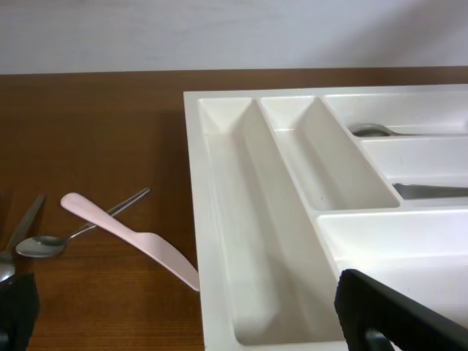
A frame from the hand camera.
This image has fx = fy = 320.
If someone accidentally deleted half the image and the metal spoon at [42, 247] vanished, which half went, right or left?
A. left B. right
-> A
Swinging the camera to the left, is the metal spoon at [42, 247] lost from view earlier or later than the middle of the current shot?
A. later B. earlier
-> A
